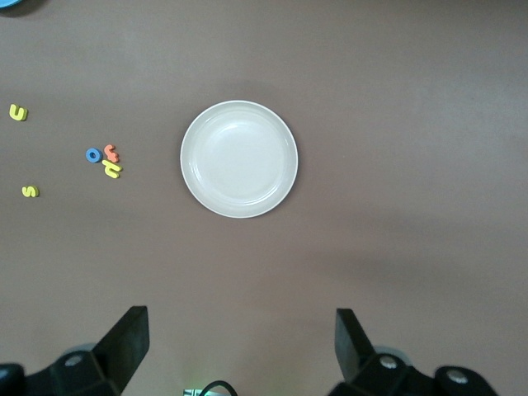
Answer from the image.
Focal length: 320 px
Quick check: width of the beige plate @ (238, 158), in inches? Around 7.9 in.
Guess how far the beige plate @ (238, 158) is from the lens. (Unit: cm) Around 55.7 cm.
